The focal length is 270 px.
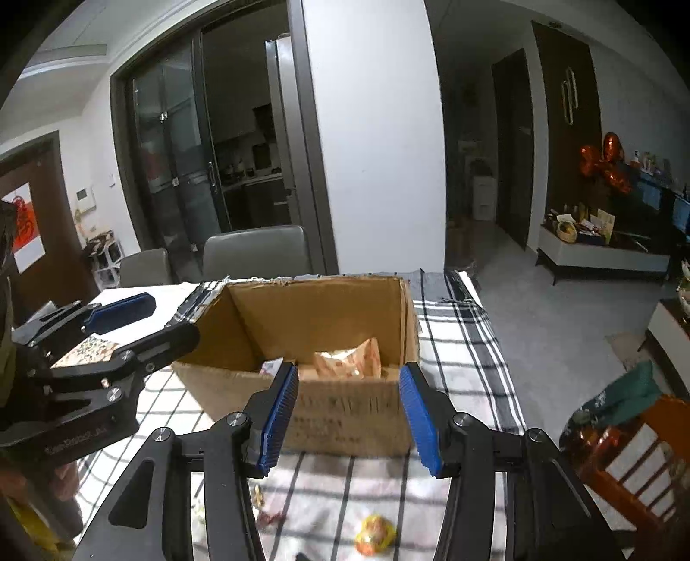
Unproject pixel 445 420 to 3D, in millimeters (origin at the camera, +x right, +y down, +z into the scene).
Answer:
(32, 41, 78)

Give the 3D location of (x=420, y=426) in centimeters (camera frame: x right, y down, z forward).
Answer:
(2.5, 4.5, 8.3)

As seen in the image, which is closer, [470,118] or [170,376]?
[170,376]

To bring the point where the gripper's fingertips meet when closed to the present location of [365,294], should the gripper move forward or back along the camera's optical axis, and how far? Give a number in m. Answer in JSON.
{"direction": "forward", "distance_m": 0.180}

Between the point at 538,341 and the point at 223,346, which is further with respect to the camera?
the point at 538,341

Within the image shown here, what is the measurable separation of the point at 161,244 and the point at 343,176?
1563 millimetres

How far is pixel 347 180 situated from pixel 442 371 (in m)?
1.12

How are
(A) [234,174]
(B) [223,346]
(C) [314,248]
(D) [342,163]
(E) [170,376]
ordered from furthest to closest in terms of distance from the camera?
(A) [234,174] → (C) [314,248] → (D) [342,163] → (E) [170,376] → (B) [223,346]

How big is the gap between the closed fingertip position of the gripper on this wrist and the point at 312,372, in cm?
25.3

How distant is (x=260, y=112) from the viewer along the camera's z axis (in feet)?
9.14

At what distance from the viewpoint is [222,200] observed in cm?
145.2

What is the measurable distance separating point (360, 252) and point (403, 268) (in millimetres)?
257

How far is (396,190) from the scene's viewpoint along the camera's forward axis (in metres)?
1.22

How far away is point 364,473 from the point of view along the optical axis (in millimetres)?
247

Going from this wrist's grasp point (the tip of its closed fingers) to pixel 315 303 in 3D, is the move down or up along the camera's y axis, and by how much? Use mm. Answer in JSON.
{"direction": "up", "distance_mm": 29}

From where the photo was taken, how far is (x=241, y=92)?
2572 mm

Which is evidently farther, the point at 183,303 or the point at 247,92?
the point at 247,92

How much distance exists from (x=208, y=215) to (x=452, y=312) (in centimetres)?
165.4

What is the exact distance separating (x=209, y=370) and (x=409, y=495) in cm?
23.4

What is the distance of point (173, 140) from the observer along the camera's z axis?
1241 mm

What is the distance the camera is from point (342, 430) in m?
0.23

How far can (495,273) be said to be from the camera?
76.78 inches

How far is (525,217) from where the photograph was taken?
7.096ft

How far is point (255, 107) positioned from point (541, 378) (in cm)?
403.8

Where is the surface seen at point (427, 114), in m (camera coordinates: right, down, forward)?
(0.362, -0.851, 0.984)

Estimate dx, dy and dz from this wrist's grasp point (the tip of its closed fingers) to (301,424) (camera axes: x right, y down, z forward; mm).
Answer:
(-46, 83, 98)

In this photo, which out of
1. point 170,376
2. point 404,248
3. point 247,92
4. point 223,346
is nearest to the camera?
point 223,346
